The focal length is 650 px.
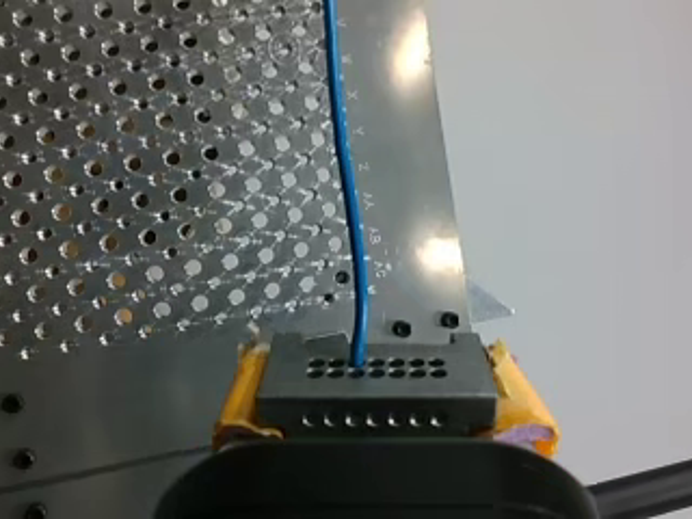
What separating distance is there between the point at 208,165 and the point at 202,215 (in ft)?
0.09

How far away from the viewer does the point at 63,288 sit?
0.35 meters

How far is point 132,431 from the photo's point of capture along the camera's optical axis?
0.35 metres

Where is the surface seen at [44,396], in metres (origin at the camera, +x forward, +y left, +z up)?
(0.347, 0.158, -0.072)

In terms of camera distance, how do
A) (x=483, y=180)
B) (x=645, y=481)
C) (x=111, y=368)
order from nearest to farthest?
(x=111, y=368) → (x=483, y=180) → (x=645, y=481)

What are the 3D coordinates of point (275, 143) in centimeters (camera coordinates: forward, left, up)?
(36.1, 3.9, 6.4)

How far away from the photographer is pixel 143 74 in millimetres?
351

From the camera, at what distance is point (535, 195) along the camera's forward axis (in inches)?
16.41

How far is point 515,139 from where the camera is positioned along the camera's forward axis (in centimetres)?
41.1

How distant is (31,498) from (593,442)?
345 millimetres

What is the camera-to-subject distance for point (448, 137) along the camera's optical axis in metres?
0.40

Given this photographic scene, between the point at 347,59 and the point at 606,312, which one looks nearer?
the point at 347,59

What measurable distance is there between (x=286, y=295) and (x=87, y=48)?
0.539ft

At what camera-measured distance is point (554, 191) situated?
0.42 metres

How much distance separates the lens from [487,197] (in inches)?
16.21

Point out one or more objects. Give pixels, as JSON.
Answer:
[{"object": "black connector", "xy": [377, 381]}]

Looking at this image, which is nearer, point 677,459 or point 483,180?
point 483,180

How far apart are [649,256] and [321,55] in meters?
0.25
